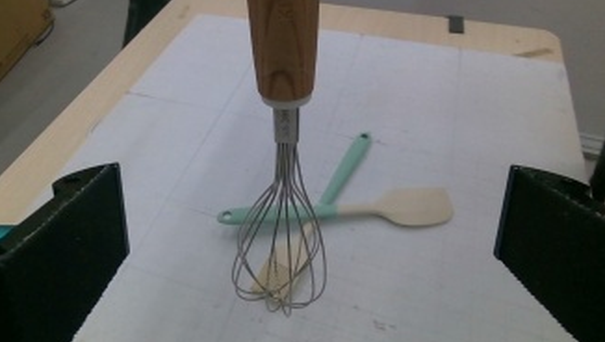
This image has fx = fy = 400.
Q1. Check whether the distance from the camera to the spot at column 166, row 26 is below 130 cm. Reply YES or NO.
A1. YES

Q2. hey which is further back, the spot at column 494, row 86 or the spot at column 359, row 26
A2. The spot at column 359, row 26 is deeper.

Q3. What distance is the spot at column 327, row 99 from the camera at, in centimetres?
A3. The depth is 47.0 cm.

Q4. Is the spot at column 362, row 337 nearer the camera than the spot at column 466, row 162, or is it the reverse?
A4. The spot at column 362, row 337 is nearer.

